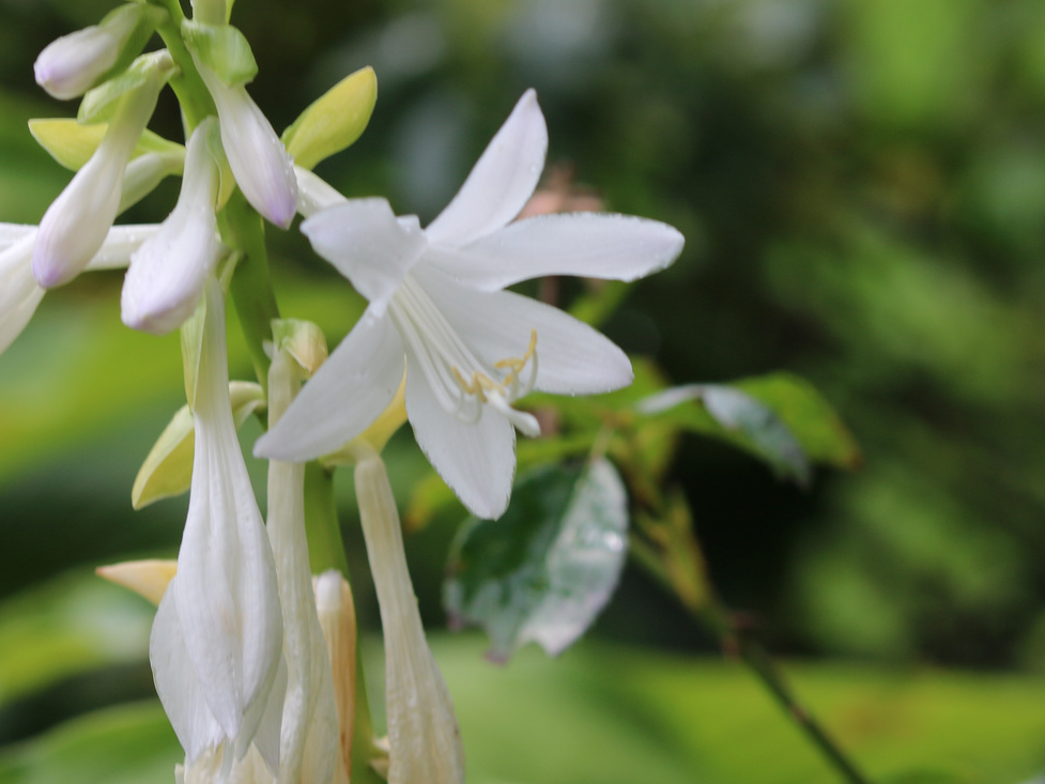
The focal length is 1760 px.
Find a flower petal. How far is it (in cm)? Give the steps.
Position in the image: (563, 250)
Edges: (431, 261), (684, 241)
Size in pixels = √((684 − 431)² + (261 − 241)²) = 254 px
Physical size ≈ 4.4 cm
Depth = focal length × physical size ÷ size in pixels = 1760 × 4.4 ÷ 254 = 30.5 cm
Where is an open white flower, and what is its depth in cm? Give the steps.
Position in the image: (467, 317)
Edges: (311, 459), (568, 216)
Size in pixels = √((568 − 311)² + (459 − 216)²) = 354 px
Physical size ≈ 6.3 cm
Depth = focal length × physical size ÷ size in pixels = 1760 × 6.3 ÷ 354 = 31.3 cm
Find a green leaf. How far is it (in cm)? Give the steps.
Position in the image: (541, 560)
Edges: (462, 627), (618, 473)
Size in pixels = √((618 − 462)² + (627 − 473)²) = 219 px
Physical size ≈ 4.5 cm
Depth = focal length × physical size ÷ size in pixels = 1760 × 4.5 ÷ 219 = 36.2 cm
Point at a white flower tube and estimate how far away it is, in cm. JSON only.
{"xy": [298, 663], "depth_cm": 30.2}
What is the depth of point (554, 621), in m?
0.350
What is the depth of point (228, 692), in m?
0.286
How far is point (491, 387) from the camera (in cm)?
32.9
